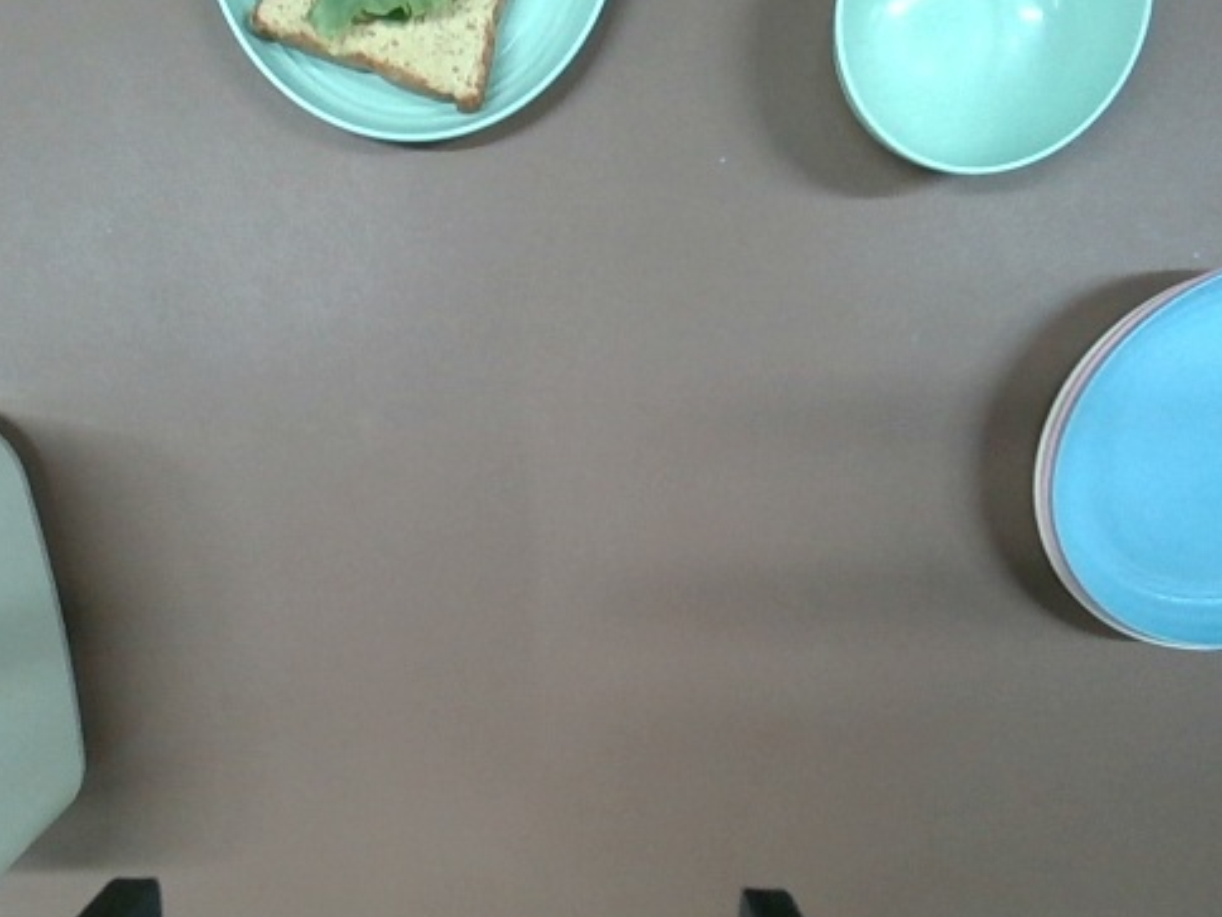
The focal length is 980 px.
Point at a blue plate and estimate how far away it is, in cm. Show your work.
Position in the image: (1175, 458)
Edges: (1175, 294), (1175, 645)
Span in pixels = 645 - 294 = 351 px
Physical span ≈ 18.0 cm
Depth = focal length × physical span / span in pixels = 980 × 18.0 / 351 = 50.3 cm
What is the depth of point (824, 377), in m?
0.52
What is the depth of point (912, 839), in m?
0.58
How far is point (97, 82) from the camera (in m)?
0.50
